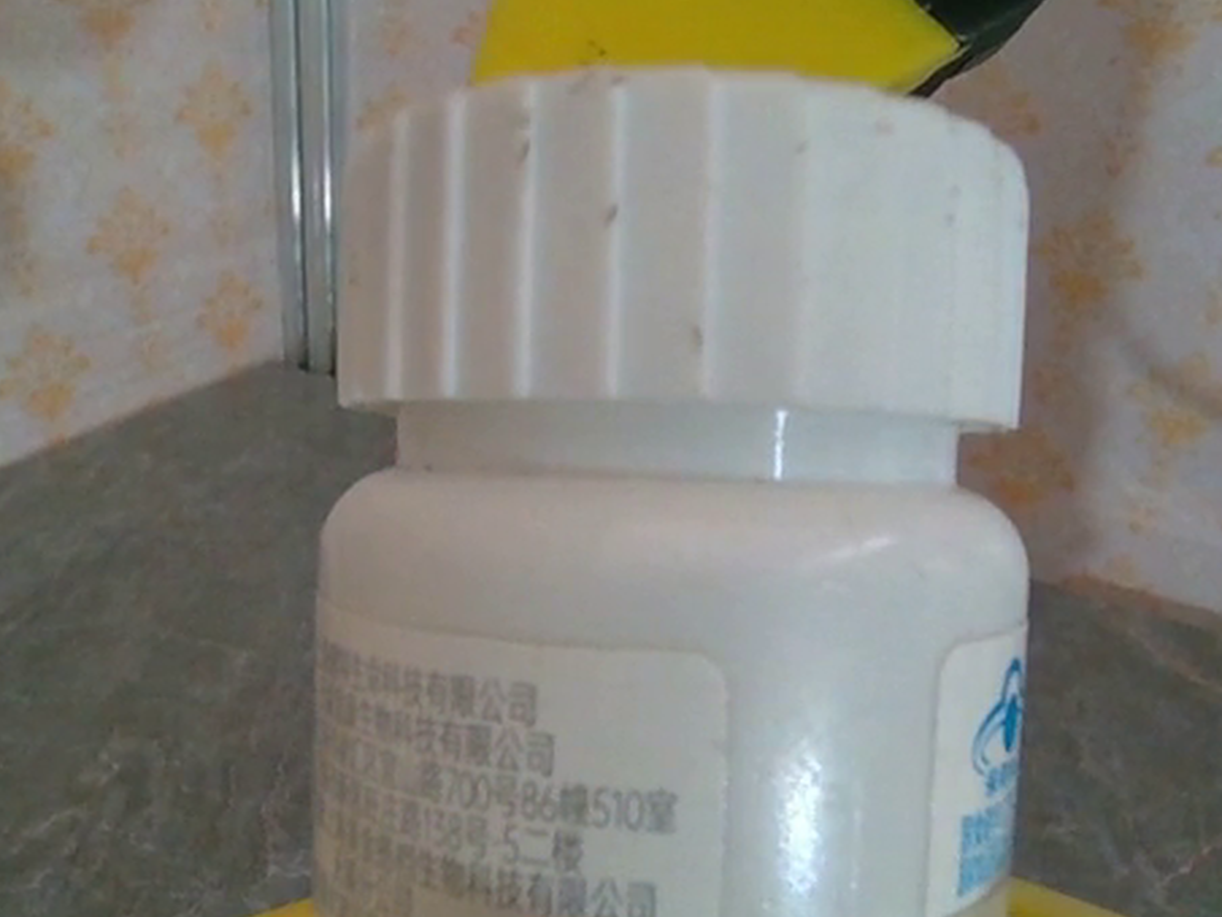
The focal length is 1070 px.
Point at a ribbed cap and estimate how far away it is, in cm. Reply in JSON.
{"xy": [596, 233], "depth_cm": 4.9}
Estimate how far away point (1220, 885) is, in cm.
38.4
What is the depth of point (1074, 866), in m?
0.38
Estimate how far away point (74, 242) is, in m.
0.57
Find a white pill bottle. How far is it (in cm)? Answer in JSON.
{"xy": [674, 609], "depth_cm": 4.9}
